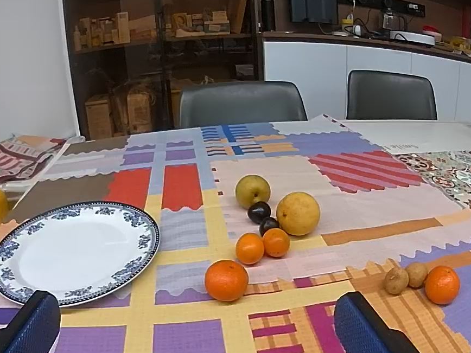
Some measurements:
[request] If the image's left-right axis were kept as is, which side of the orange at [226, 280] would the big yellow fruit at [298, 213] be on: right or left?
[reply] Right.
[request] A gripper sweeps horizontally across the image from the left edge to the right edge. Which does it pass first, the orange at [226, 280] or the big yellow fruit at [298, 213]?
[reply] The orange.
